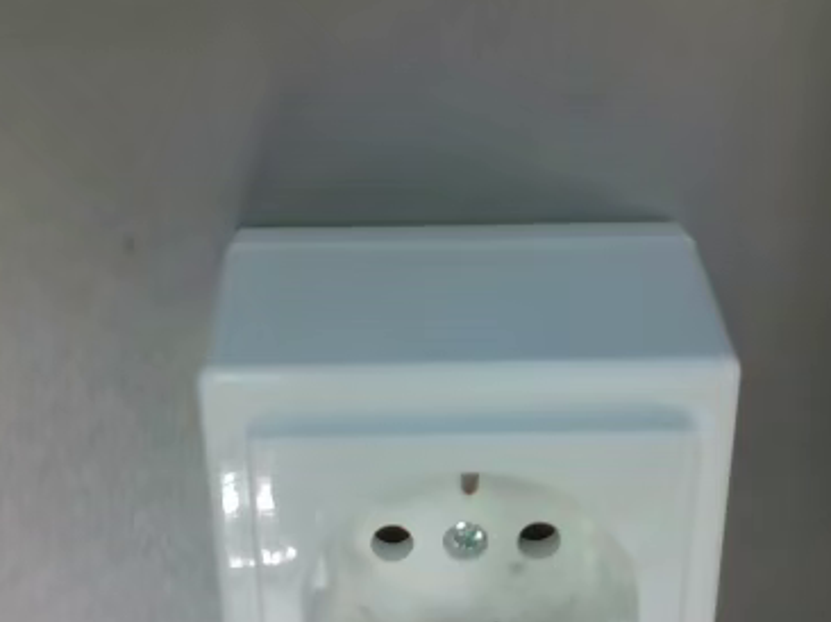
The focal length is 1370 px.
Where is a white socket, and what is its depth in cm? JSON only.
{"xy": [466, 425], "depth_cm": 15.2}
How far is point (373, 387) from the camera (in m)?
0.153
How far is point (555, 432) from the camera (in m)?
0.152
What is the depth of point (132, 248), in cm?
19.3
